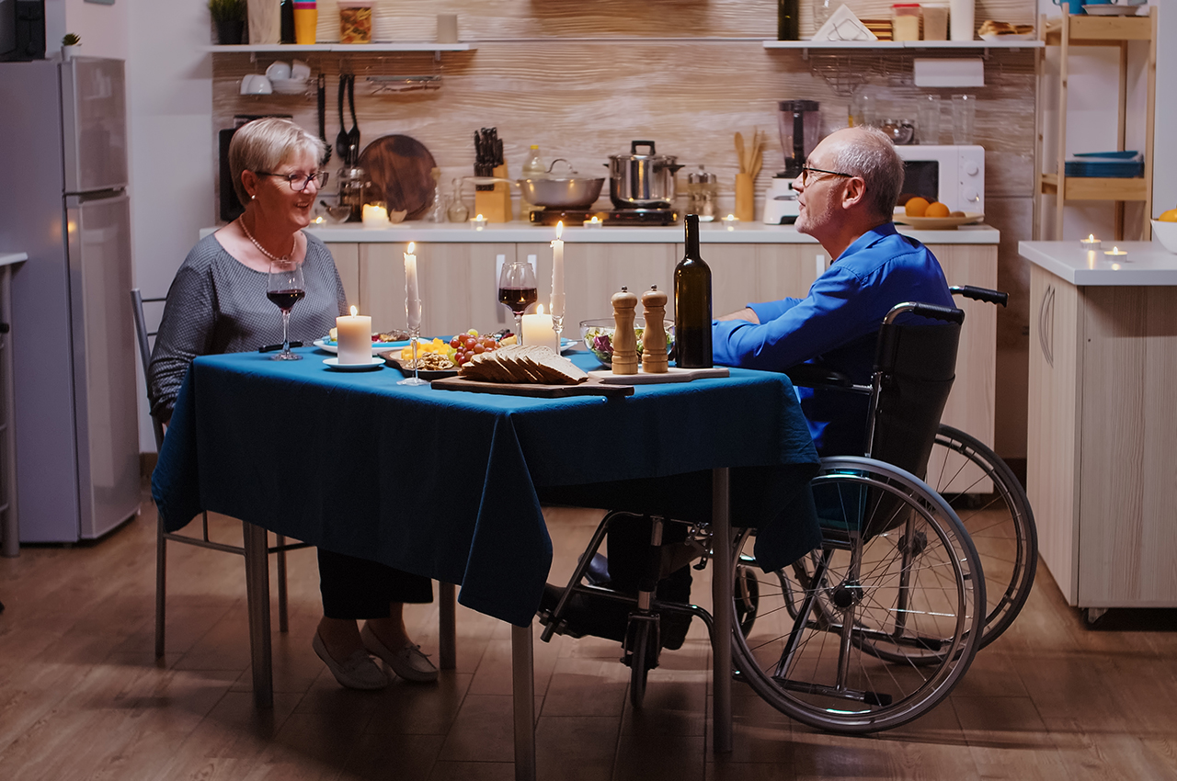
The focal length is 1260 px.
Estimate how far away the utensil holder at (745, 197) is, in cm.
467.2
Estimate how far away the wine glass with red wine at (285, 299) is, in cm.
246.7
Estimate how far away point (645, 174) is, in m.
4.477
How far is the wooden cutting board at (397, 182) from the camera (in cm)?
480.5
